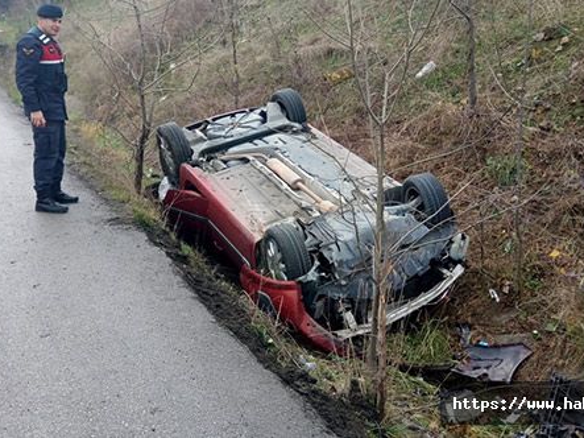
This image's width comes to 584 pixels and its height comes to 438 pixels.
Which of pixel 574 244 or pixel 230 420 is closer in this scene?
pixel 230 420

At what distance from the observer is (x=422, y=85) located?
8502mm

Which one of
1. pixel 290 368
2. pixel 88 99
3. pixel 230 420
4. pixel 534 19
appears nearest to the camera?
pixel 230 420

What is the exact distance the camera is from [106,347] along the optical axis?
393cm

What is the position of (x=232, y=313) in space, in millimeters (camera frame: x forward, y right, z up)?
(4613, -399, -633)

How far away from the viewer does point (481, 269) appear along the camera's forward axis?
5.61 metres

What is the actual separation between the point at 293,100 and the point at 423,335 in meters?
3.18

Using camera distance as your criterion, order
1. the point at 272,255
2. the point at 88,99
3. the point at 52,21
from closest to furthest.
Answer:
1. the point at 272,255
2. the point at 52,21
3. the point at 88,99

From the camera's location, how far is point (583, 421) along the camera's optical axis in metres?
3.84

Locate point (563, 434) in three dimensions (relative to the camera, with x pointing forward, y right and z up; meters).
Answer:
(3.80, 1.48, -1.18)

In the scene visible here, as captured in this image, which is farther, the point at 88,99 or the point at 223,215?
the point at 88,99

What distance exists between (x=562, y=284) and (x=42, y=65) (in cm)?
461

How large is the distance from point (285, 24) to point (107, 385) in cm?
1007

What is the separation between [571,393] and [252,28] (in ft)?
36.4

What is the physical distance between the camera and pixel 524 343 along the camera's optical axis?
4.79 metres

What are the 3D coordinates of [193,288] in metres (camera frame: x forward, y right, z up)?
(4.92, -0.71, -0.50)

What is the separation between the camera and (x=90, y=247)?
5490 millimetres

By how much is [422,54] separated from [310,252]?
5.04 metres

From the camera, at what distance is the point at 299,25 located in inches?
477

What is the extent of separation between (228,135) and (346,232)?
231cm

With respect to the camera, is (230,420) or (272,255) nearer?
(230,420)

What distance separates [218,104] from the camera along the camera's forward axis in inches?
435

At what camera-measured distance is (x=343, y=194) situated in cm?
559
